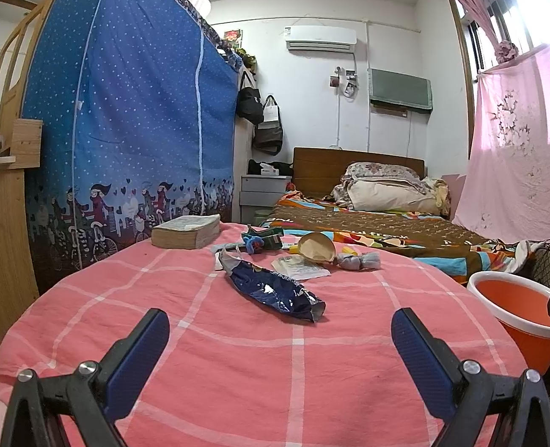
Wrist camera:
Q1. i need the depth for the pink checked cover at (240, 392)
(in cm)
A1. The pink checked cover at (240, 392) appears at a camera distance of 15.1 centimetres.

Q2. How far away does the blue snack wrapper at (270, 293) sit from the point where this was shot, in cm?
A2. The depth of the blue snack wrapper at (270, 293) is 26.3 centimetres.

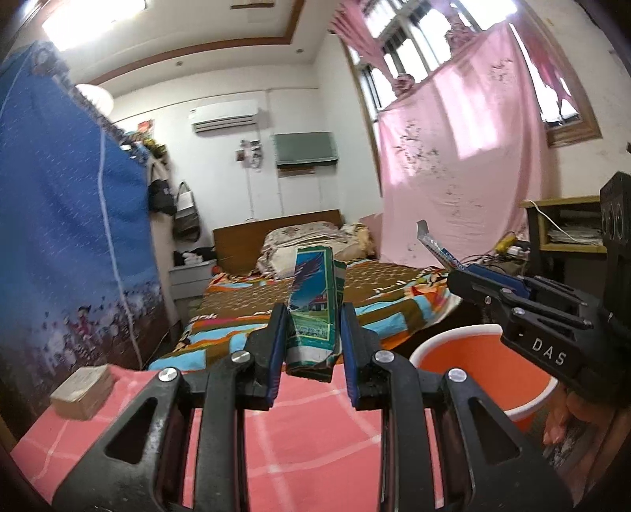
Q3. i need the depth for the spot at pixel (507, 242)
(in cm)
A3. The spot at pixel (507, 242) appears at a camera distance of 72.6 centimetres.

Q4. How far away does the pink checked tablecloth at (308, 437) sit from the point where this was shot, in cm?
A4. The depth of the pink checked tablecloth at (308, 437) is 19.7 centimetres.

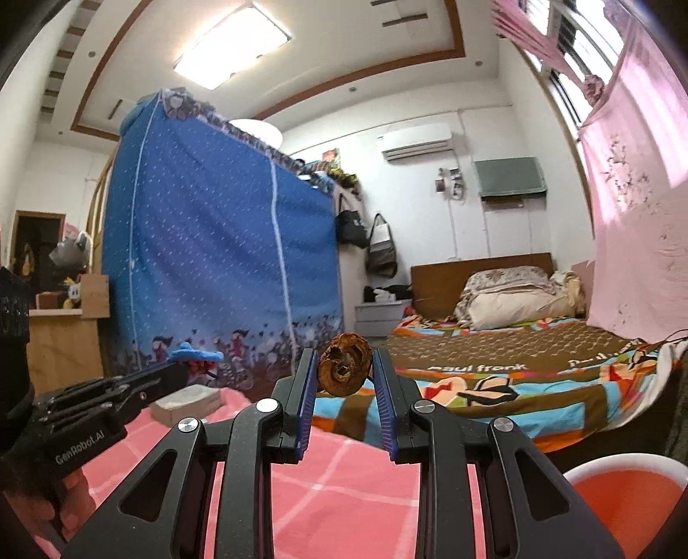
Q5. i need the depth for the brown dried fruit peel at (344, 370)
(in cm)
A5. The brown dried fruit peel at (344, 370) appears at a camera distance of 11.6 centimetres.

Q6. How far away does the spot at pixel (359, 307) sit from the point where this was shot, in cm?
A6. The depth of the spot at pixel (359, 307) is 229.2 centimetres.

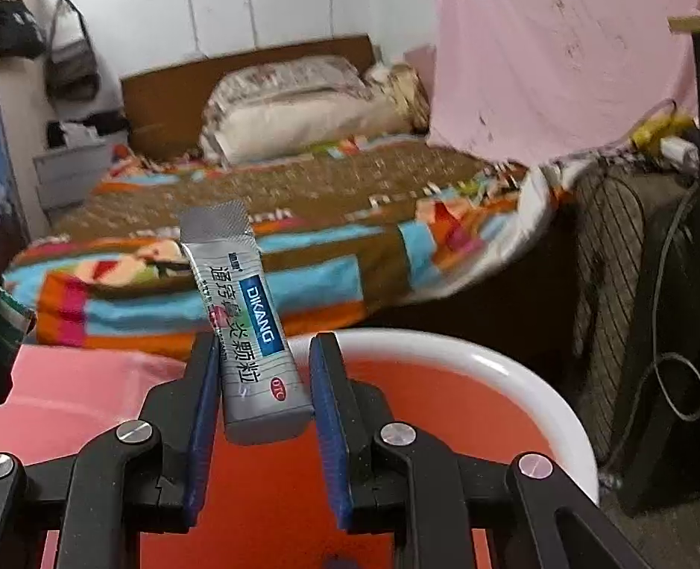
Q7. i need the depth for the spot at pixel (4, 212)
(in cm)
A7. The spot at pixel (4, 212) appears at a camera distance of 141.3 centimetres.

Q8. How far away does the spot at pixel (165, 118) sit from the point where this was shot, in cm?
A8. The depth of the spot at pixel (165, 118) is 219.7 centimetres.

